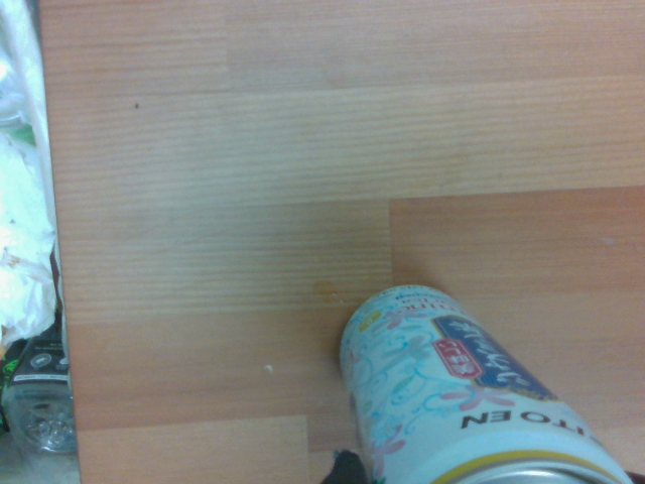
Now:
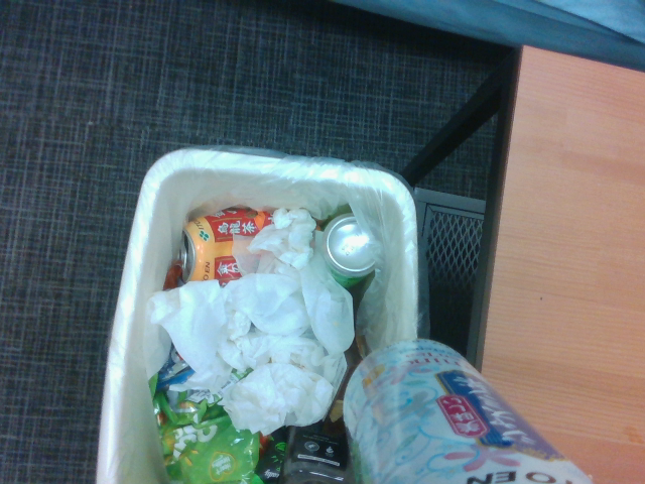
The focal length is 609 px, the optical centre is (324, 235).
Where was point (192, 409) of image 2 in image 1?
out of view
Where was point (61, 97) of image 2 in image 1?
out of view
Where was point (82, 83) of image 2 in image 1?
out of view
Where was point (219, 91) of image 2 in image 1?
out of view
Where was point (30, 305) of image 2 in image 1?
out of view
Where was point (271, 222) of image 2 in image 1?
out of view
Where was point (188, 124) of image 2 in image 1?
out of view
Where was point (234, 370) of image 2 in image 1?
out of view
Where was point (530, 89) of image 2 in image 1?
out of view
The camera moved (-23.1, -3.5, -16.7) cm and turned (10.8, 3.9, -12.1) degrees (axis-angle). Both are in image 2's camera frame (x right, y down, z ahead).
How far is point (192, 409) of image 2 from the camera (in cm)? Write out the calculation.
Same point in image 1: out of view, so can't triangulate
Estimated depth ≈ 52.2 cm
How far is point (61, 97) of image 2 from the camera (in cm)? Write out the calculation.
Same point in image 1: out of view, so can't triangulate
Estimated depth ≈ 78.2 cm
